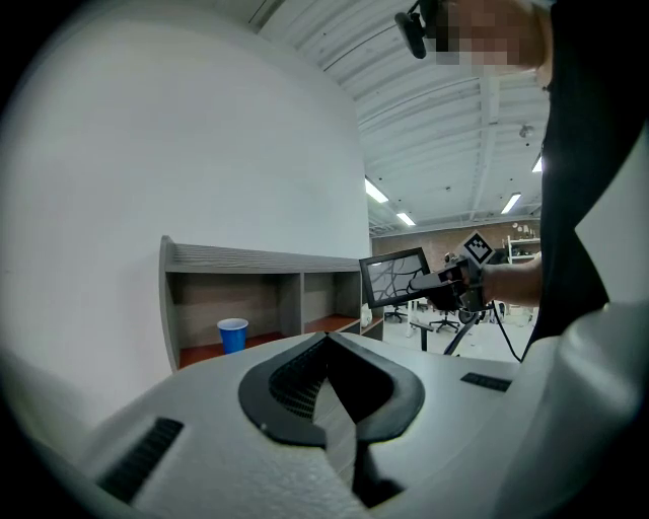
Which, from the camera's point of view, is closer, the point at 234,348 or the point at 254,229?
the point at 234,348

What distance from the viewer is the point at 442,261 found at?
13.985ft

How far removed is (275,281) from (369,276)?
12.25 inches

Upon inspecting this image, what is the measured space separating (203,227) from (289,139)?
503 mm

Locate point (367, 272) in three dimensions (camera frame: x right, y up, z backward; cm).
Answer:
(9.8, -3.3, -33.3)

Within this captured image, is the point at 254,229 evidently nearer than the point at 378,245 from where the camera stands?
Yes

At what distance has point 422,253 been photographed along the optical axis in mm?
320

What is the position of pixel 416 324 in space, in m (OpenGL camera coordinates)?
(0.866, -0.635, -1.240)

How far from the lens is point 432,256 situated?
14.695 feet

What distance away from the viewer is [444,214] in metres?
3.88

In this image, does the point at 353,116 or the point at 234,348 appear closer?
the point at 234,348

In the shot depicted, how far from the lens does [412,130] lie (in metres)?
1.44

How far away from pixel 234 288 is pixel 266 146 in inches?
19.94

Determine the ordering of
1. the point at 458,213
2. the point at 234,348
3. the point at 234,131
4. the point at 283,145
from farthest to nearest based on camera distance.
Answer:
the point at 458,213 → the point at 283,145 → the point at 234,131 → the point at 234,348

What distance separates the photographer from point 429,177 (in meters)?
2.40

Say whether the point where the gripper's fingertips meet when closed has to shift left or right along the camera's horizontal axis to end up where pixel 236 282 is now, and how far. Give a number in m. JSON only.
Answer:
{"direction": "left", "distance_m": 0.257}

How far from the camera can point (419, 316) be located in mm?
3248

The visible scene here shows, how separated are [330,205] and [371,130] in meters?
1.65

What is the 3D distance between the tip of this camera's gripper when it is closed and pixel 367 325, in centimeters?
66.8

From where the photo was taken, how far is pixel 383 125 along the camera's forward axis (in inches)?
56.23

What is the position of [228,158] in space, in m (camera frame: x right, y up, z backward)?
(-0.294, 0.306, -0.382)

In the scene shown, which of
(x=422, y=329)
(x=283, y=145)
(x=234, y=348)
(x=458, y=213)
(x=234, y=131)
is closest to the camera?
(x=234, y=348)

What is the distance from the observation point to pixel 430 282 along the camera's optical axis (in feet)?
0.89

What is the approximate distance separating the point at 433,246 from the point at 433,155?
3530 mm

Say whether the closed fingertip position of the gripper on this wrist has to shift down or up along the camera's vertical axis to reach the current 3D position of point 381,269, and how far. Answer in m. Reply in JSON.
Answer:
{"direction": "up", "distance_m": 0.027}

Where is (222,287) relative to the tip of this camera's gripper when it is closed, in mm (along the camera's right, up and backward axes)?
(-286, -30, -263)

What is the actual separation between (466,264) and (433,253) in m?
5.41
